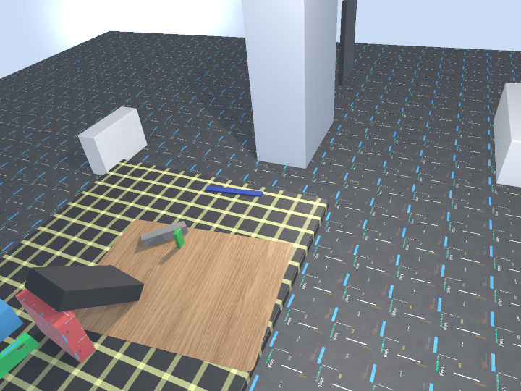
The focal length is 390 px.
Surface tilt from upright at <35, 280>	43°
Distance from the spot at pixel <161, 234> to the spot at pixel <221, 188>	0.242 metres
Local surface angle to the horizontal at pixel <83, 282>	43°
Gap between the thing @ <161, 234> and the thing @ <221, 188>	0.136 metres
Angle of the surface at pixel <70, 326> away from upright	0°
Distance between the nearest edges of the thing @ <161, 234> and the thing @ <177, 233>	0.027 metres
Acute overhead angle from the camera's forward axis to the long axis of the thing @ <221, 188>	71°
